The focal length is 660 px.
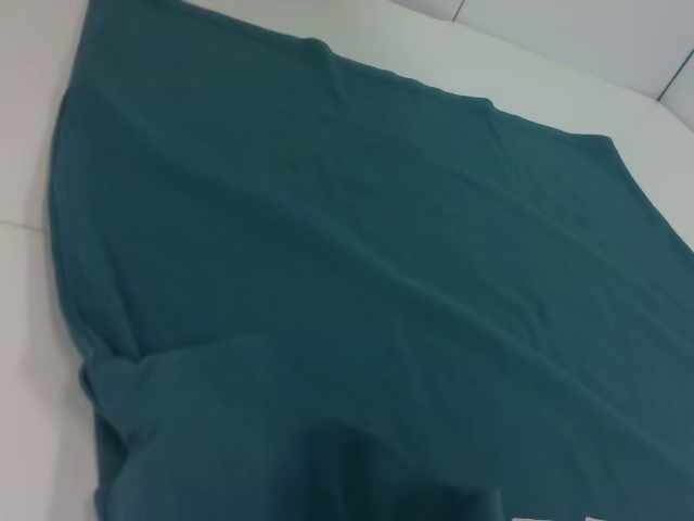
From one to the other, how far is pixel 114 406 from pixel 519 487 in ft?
0.58

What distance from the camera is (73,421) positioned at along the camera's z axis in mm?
231

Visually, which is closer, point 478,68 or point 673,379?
point 673,379

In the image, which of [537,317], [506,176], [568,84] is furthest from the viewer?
[568,84]

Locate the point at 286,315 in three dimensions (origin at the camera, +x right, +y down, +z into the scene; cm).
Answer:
(-2.6, 2.4, 31.6)

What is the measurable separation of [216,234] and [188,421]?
131 millimetres

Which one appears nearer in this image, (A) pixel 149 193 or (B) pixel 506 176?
(A) pixel 149 193

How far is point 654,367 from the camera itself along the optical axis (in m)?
0.42

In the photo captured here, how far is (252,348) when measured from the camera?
0.941ft

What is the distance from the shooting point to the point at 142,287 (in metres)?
0.29

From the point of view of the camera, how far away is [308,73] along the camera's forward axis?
0.56m

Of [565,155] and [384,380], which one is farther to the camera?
[565,155]

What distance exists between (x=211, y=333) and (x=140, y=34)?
290 mm

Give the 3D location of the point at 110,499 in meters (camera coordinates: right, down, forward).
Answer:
(-0.072, 0.073, 0.208)

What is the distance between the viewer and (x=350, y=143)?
19.48 inches

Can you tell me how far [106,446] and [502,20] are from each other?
865 millimetres

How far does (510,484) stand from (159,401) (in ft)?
0.52

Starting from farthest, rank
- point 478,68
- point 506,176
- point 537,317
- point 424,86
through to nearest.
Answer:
1. point 478,68
2. point 424,86
3. point 506,176
4. point 537,317

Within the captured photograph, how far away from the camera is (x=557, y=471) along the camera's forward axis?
31.1 centimetres

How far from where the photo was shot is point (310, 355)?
301 millimetres

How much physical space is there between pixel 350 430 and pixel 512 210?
30.2 cm

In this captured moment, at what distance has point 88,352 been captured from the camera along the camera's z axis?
25.0 cm

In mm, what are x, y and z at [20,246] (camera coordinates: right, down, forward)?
(-136, -8, 283)
